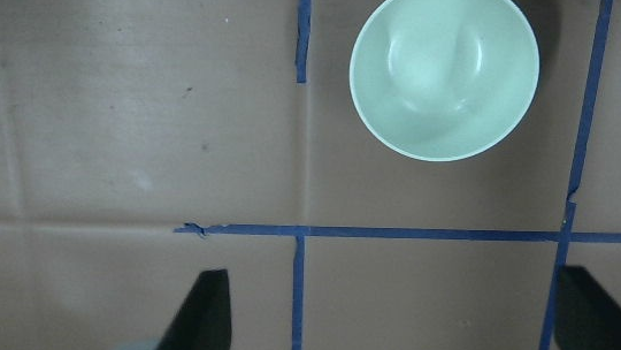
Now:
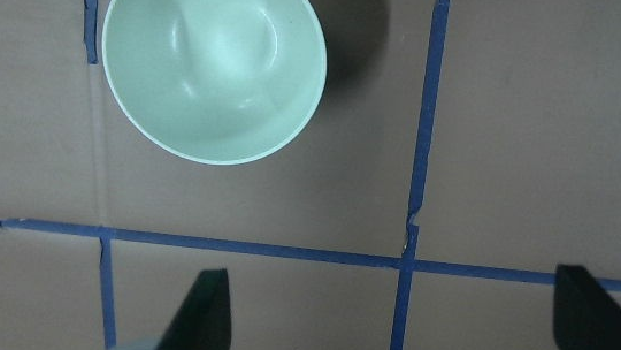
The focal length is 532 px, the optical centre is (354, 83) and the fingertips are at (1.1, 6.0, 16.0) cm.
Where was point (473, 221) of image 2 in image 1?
out of view
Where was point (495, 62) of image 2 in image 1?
out of view
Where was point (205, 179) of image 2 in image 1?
[395, 176]
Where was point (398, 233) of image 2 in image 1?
[559, 210]
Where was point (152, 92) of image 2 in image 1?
[374, 102]
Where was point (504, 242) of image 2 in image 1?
out of view
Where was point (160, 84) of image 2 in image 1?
[379, 97]
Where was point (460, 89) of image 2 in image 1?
[616, 86]
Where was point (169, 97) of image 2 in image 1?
[386, 107]
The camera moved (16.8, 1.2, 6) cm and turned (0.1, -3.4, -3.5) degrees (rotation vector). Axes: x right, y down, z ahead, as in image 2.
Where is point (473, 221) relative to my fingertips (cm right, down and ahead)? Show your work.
In image 1: out of view, so can't triangulate
Depth ≈ 39.3 cm
Right of the camera = (x − centre x) × depth ÷ focal length = (473 − 354) × 39.3 ÷ 532 = 8.8 cm
Down from the camera = (y − centre y) × depth ÷ focal length = (221 − 83) × 39.3 ÷ 532 = 10.2 cm
Offset = (right, down, depth) − fingertips = (8.8, 10.2, 39.3) − (1.1, 6.0, 16.0) = (7.7, 4.2, 23.3) cm
Would the fingertips close on that exact spot? no
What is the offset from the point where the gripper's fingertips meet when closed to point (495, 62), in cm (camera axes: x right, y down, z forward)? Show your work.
In image 1: out of view, so can't triangulate
Depth ≈ 35.8 cm
Right of the camera = (x − centre x) × depth ÷ focal length = (495 − 354) × 35.8 ÷ 532 = 9.5 cm
Down from the camera = (y − centre y) × depth ÷ focal length = (62 − 83) × 35.8 ÷ 532 = -1.4 cm
Offset = (right, down, depth) − fingertips = (9.5, -1.4, 35.8) − (1.1, 6.0, 16.0) = (8.4, -7.4, 19.8) cm
Would the fingertips close on that exact spot? no
